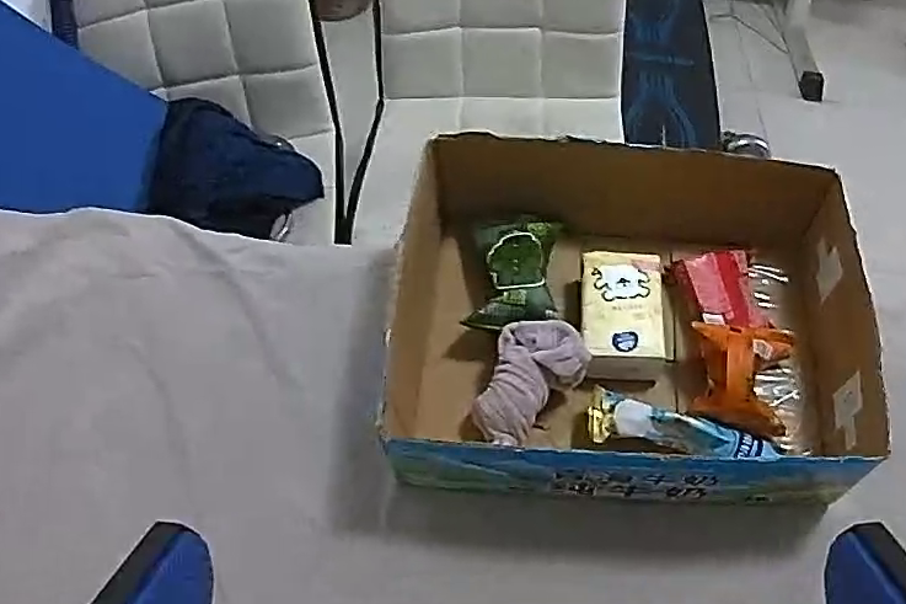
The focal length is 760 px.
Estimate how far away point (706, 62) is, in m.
1.653
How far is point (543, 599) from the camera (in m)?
0.478
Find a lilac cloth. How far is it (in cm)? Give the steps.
Pixel: (529, 377)
Endpoints: (476, 427), (570, 323)
Apparent span = √((570 − 476)² + (427 − 323)²) = 140 px
Physical span ≈ 9.8 cm
Distance from the camera = focal length × physical span ÷ apparent span = 760 × 9.8 ÷ 140 = 53.2 cm
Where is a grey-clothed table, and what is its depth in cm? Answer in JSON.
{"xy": [80, 456], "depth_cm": 50.3}
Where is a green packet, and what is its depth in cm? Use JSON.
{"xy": [513, 272], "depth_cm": 57.4}
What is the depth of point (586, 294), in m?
0.568
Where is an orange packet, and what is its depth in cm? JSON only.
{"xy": [738, 364], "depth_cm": 51.4}
